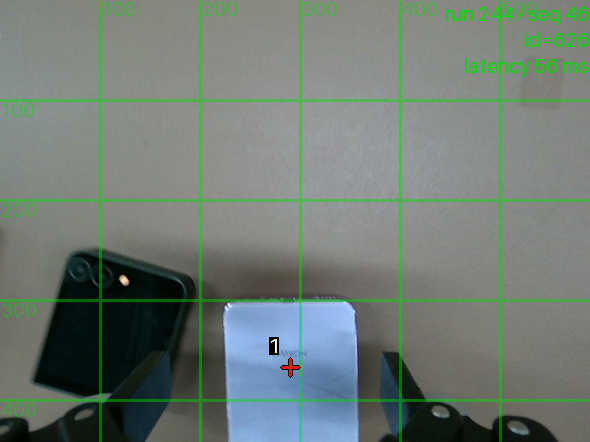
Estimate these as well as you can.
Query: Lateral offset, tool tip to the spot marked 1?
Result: 0.6 cm right
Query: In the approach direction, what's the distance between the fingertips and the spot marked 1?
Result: 2.6 cm
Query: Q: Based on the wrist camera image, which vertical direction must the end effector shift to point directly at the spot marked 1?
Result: down
